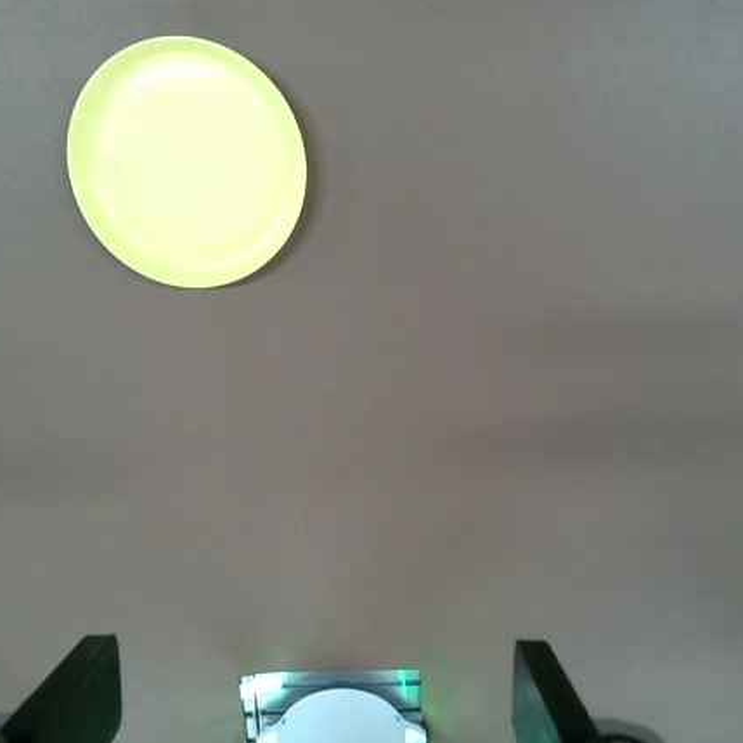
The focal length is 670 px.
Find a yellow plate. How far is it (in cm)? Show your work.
Pixel: (184, 137)
Edge pixels: (187, 37), (187, 286)
Size in the image = 286 − 37 = 249 px
True size ≈ 18.5 cm
Depth = focal length × true size ÷ size in the image = 670 × 18.5 ÷ 249 = 49.8 cm
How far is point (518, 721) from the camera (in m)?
0.14
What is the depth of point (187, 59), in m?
0.50
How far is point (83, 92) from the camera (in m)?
0.50
